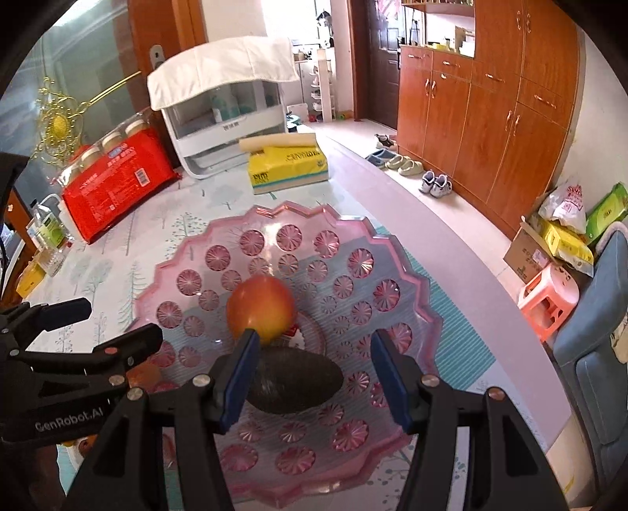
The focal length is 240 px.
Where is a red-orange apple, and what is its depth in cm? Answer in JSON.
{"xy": [261, 307], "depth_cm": 18.9}
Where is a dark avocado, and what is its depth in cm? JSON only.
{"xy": [294, 379], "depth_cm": 16.2}
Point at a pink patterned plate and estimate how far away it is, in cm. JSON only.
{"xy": [185, 252], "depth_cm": 23.7}
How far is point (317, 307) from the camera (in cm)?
24.7
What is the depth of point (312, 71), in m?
2.330
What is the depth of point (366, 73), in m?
2.230
